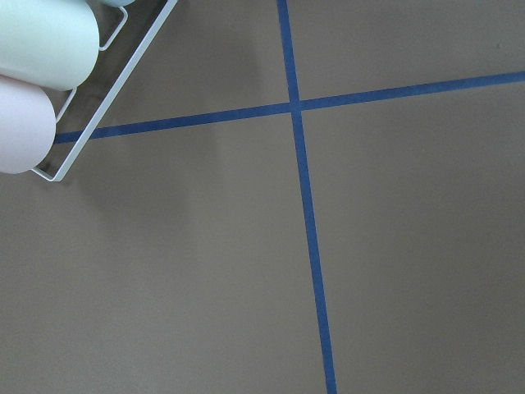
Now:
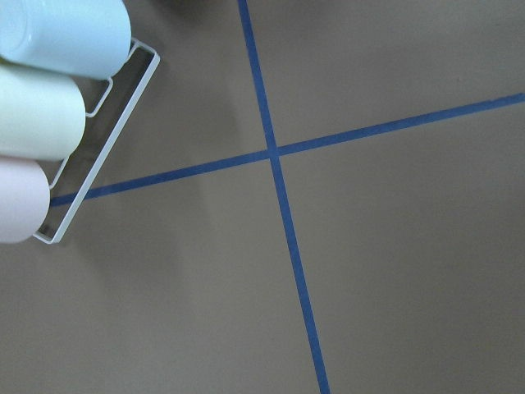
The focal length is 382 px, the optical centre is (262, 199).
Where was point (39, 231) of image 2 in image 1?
[39, 168]
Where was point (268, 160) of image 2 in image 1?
[289, 114]
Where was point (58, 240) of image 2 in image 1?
[60, 179]
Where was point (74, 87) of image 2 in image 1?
[87, 9]
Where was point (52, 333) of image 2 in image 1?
[48, 276]
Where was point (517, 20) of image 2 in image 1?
out of view
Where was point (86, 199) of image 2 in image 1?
[92, 138]
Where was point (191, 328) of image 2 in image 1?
[194, 282]
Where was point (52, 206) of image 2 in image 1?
[56, 143]
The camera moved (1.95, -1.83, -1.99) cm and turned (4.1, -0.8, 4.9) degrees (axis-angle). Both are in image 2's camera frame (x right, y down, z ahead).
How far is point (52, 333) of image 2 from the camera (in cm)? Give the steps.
In image 1: (48, 276)
Lens distortion: small
Without the rotation = (48, 276) rotated by (-4.1, 0.8, -4.9) degrees = (60, 322)
Shift in y = 322 - 333 = -11 px
Pixels from centre = 322 - 199 = 123 px
Depth = (focal length · move down - pixels from centre · move ahead) / shift = (382 · (-1.83) - 123 · (-1.99)) / (-11) = (-699.06 - (-244.77)) / (-11) = -454.29 / (-11) = 41.3 cm
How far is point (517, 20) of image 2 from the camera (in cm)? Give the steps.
In image 1: out of view, so can't triangulate
Depth by eye ≈ 40.3 cm
